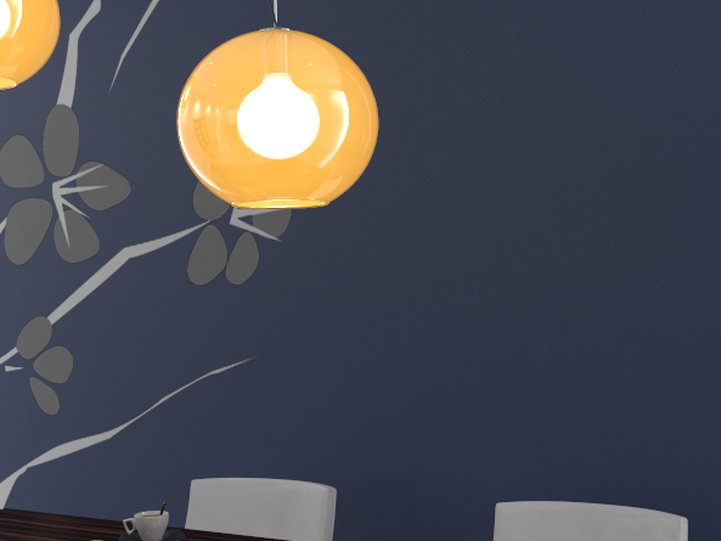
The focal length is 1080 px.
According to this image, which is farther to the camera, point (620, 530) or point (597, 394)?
point (597, 394)

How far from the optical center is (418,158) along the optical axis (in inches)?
139

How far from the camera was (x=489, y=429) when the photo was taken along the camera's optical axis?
3.37 meters

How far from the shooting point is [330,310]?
12.1 feet

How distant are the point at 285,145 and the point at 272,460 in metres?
2.25

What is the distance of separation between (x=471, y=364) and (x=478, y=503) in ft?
1.44

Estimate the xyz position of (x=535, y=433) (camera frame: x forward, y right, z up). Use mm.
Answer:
(3289, 535, -497)

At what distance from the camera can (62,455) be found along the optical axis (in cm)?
440

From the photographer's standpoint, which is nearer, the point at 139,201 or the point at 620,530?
the point at 620,530

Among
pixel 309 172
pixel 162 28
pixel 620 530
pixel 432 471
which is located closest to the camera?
pixel 309 172

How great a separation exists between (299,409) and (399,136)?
1.01m

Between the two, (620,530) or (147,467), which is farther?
(147,467)

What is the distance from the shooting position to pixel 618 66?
3.16 metres

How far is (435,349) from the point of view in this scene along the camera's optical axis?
3478mm

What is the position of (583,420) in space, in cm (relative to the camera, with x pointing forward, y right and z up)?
(321, 66, -45)

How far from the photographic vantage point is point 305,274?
148 inches

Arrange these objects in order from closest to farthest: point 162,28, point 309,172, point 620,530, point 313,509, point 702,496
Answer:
point 309,172 < point 620,530 < point 702,496 < point 313,509 < point 162,28

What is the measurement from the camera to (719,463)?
2.99 meters

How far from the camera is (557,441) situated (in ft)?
10.7

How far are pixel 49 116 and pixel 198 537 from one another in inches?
94.4

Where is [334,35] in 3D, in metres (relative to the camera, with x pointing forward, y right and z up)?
(3.70, -0.09, 0.81)

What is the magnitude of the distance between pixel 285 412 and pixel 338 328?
376 mm

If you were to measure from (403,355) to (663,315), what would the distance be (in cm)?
88
